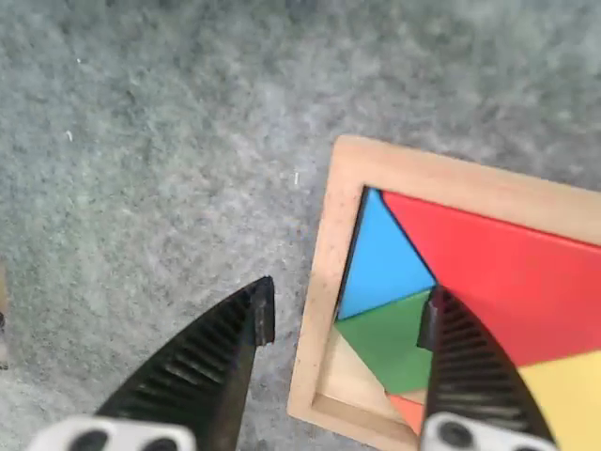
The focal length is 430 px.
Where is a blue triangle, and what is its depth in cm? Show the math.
Pixel: (387, 272)
Endpoints: (353, 253), (428, 271)
Size in the image = sqrt((428 - 353)^2 + (271 - 253)^2) = 77 px
True size ≈ 2.5 cm
Depth = focal length * true size / size in the image = 430 * 2.5 / 77 = 14.0 cm
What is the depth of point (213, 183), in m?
0.151
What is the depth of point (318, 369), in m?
0.175
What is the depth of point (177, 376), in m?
0.091
